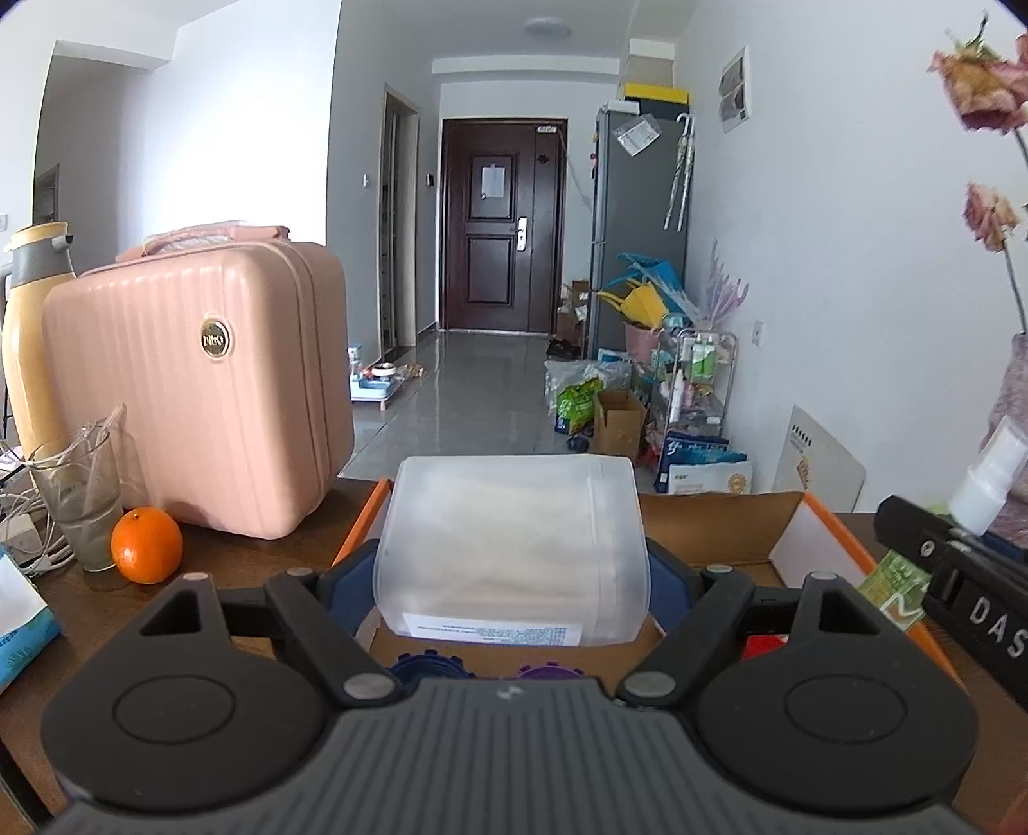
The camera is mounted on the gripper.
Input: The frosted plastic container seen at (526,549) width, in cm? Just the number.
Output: 7.6
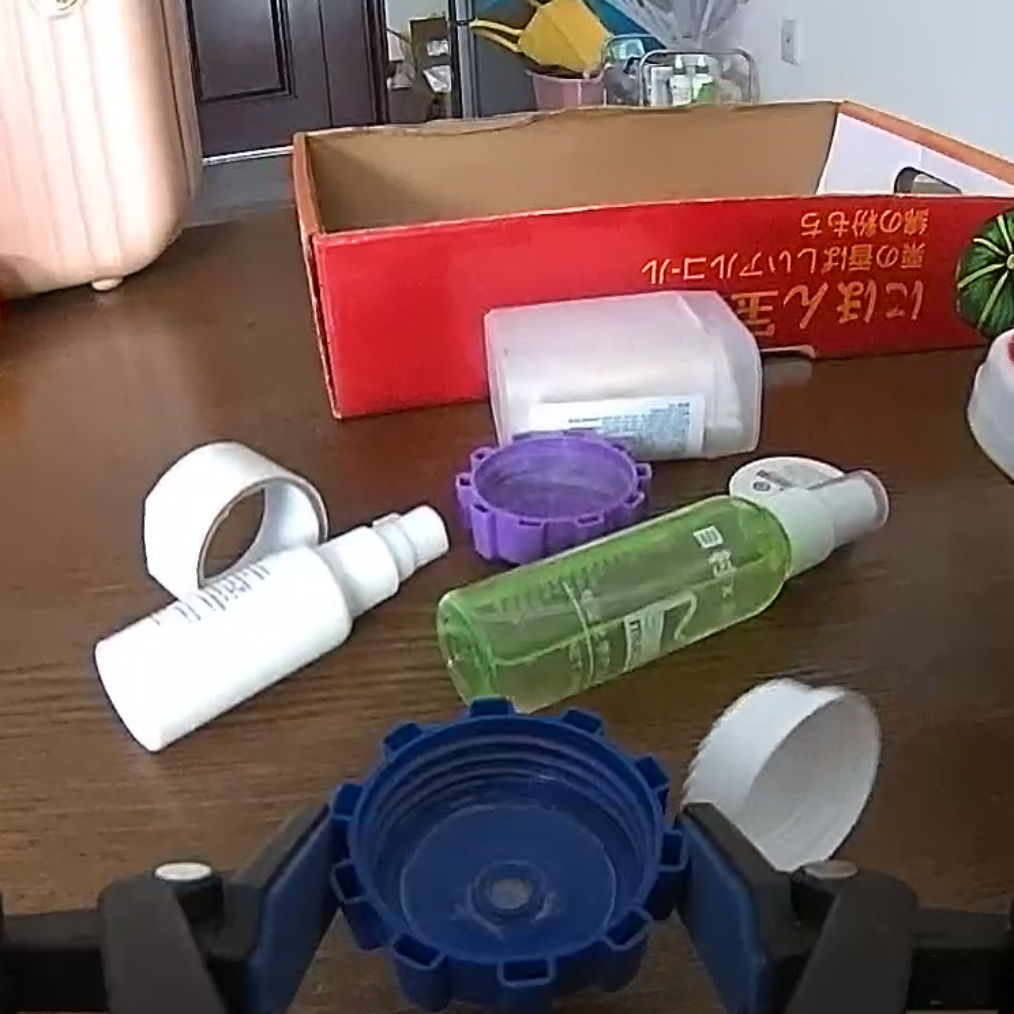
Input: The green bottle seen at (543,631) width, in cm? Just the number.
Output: 3.0
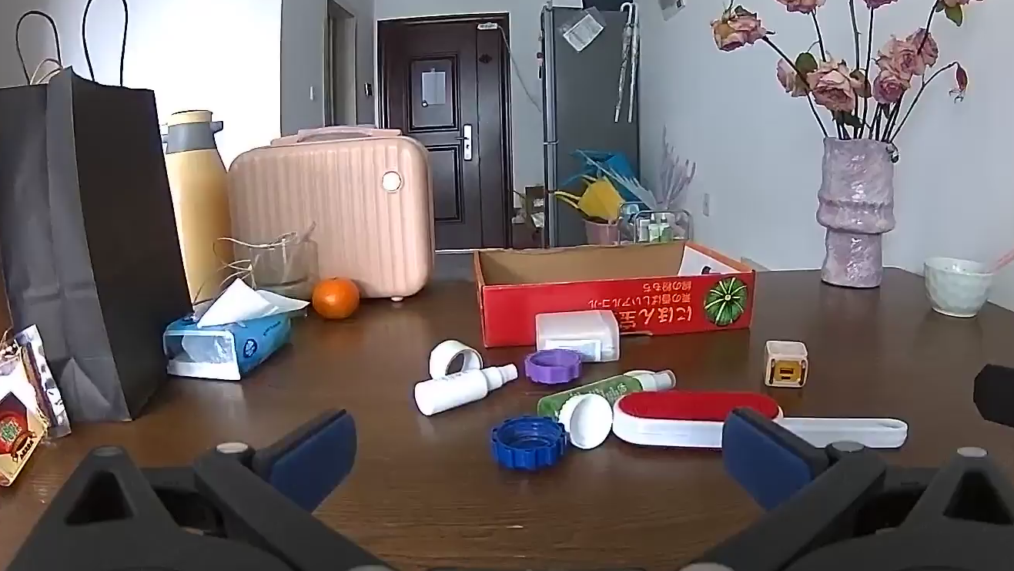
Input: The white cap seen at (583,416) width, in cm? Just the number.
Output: 3.9
